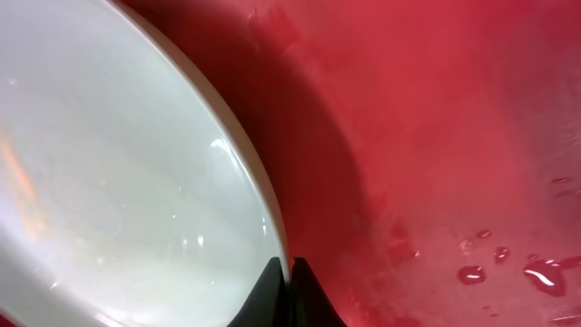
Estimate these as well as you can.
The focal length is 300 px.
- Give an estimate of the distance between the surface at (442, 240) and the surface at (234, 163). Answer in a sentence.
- It's about 76 mm.
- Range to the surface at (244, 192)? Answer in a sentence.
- The surface at (244, 192) sits about 102 mm away.
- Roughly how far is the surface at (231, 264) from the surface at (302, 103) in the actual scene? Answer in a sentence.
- My estimate is 70 mm.
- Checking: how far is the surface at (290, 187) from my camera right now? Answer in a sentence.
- It's roughly 105 mm from the lens.
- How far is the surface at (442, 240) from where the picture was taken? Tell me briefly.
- 100 mm from the camera.
